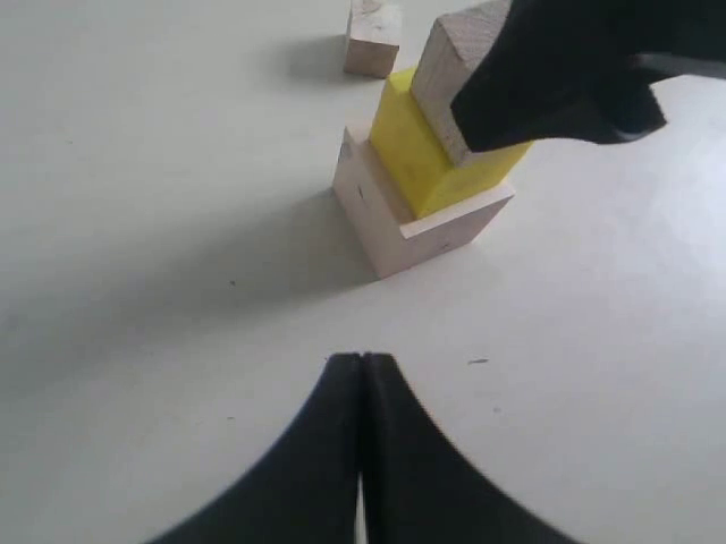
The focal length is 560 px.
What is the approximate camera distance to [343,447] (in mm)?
80

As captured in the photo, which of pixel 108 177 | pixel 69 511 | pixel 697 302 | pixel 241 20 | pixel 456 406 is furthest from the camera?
pixel 241 20

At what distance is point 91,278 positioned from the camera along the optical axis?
0.364m

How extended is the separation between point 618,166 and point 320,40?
0.883ft

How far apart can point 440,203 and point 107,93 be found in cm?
26.9

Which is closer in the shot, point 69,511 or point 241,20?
point 69,511

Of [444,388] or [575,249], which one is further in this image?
[575,249]

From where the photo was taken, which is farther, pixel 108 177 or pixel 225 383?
pixel 108 177

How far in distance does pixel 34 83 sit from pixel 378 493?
0.439 metres

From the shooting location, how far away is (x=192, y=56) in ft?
1.452

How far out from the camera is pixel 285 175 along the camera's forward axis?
0.415 metres

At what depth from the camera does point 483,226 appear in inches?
15.19

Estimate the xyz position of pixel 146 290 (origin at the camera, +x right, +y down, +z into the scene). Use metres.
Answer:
(-0.140, 0.029, 0.367)

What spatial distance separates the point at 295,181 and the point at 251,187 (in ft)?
0.107

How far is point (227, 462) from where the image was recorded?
33.5 centimetres

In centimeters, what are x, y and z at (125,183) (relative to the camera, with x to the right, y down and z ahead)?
(-16.5, -4.5, 39.3)

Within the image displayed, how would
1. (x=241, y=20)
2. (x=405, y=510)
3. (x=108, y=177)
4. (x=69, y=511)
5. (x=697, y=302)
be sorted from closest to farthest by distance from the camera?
(x=405, y=510) → (x=69, y=511) → (x=108, y=177) → (x=697, y=302) → (x=241, y=20)

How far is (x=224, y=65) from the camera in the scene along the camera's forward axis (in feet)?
1.457

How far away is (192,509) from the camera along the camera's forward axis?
0.323 m

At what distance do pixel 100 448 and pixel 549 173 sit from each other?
0.373 meters

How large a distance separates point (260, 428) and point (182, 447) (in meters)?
0.046

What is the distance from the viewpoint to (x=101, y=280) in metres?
0.365

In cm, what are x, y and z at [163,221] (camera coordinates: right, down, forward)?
(-13.6, -1.8, 38.7)
